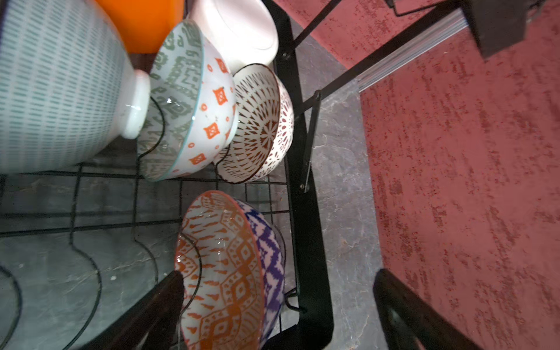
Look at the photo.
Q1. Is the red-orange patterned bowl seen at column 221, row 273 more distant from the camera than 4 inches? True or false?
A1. true

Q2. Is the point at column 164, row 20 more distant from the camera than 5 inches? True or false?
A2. true

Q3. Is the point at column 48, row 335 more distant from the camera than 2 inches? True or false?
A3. true

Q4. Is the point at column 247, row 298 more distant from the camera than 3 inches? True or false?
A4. true

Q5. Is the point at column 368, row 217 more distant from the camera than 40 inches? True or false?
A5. false

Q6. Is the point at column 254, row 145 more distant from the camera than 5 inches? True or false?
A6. true

